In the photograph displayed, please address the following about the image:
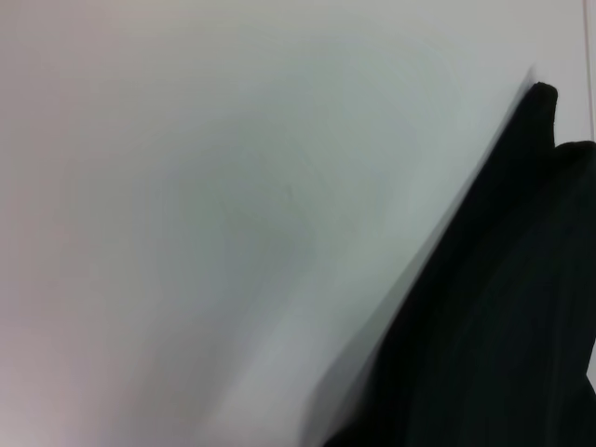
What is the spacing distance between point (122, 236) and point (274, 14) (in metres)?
0.06

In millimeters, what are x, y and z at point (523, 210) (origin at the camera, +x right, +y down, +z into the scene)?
(92, -6, 227)

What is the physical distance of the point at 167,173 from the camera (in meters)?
0.12

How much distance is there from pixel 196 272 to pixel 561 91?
246 mm

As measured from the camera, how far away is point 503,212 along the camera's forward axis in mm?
229

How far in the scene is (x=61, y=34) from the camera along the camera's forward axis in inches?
3.77

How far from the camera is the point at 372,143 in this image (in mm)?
171

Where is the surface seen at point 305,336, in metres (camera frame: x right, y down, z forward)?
(0.004, 0.031, 0.160)

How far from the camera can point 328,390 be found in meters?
0.17

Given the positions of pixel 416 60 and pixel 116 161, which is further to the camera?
pixel 416 60

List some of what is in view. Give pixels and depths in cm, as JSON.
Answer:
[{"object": "pale tabletop", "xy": [187, 233], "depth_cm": 12.2}]

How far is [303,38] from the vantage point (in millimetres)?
141

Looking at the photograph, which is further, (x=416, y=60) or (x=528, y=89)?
(x=528, y=89)

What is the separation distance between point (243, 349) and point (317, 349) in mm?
31

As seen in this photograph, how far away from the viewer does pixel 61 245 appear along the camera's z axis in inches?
3.98

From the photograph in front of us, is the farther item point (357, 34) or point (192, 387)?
point (357, 34)

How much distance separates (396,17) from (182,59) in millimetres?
83

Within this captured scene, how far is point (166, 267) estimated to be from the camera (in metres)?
0.12
